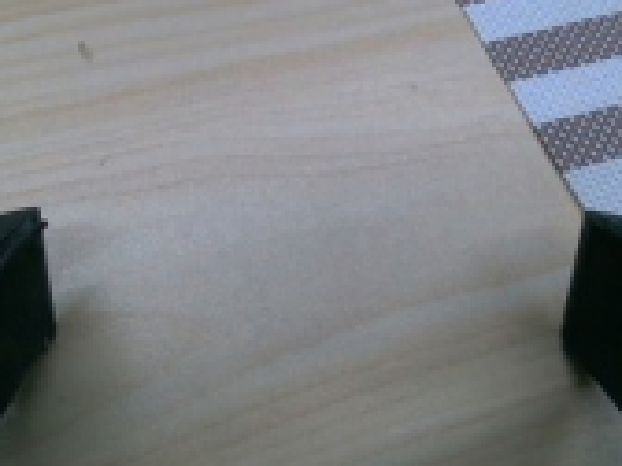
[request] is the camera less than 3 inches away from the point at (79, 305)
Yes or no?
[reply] no
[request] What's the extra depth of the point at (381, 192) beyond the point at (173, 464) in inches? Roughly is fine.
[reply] 1
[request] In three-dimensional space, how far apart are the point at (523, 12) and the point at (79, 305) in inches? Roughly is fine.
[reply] 4
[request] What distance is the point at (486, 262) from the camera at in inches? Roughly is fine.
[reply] 4
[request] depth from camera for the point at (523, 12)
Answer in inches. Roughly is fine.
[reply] 5
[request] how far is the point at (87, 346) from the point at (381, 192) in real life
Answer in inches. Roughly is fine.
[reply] 2
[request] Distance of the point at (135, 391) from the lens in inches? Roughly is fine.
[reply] 4
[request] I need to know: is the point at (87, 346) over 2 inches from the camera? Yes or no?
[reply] yes
